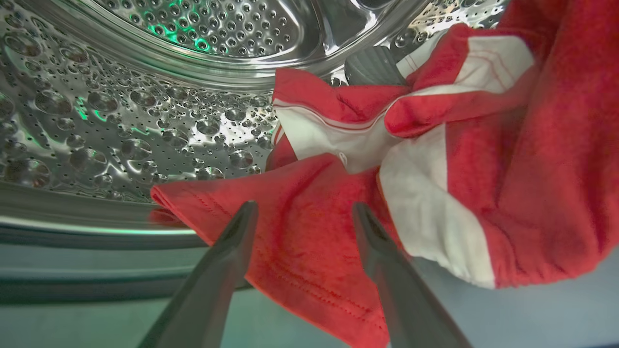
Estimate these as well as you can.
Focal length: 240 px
closer to viewer the point at (402, 21) vs the point at (255, 69) = the point at (402, 21)
nearer to lens (the point at (169, 156) / the point at (340, 72)) = the point at (169, 156)
the point at (361, 29) z distance from camera = 12 in
the point at (331, 36) distance to camera = 12 in
